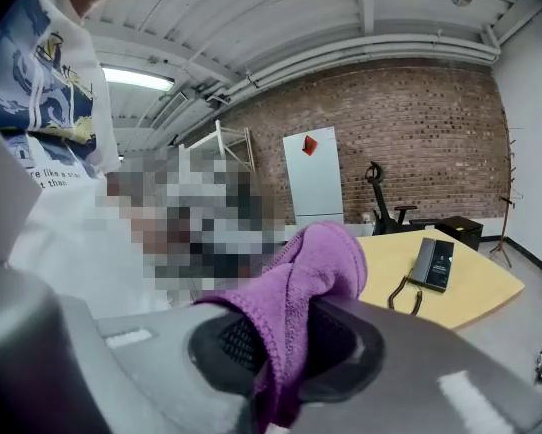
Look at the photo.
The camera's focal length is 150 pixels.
In camera coordinates, the purple cloth at pixel (310, 264) has a depth of 10 centimetres.
For point (411, 204) versus point (292, 119), closer to the camera is point (411, 204).
Point (232, 90) sits deeper in the scene than point (403, 161), by 39 centimetres.
Along the camera's viewing axis, point (250, 124) is 213 centimetres out.
